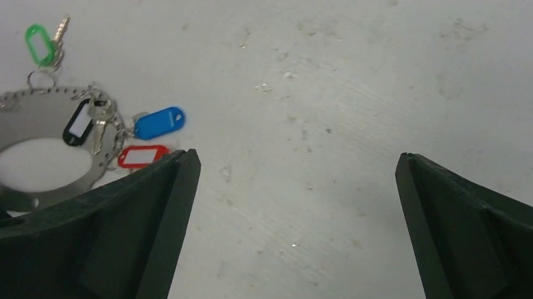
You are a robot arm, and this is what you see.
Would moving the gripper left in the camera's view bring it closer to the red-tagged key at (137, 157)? yes
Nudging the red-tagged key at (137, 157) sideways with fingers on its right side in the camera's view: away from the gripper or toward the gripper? away from the gripper
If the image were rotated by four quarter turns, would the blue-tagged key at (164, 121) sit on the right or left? left
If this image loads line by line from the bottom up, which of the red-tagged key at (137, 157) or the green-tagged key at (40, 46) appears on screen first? the red-tagged key
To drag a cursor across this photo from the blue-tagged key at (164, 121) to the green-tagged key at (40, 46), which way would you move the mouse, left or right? left
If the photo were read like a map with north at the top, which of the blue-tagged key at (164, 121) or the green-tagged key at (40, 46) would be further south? the blue-tagged key
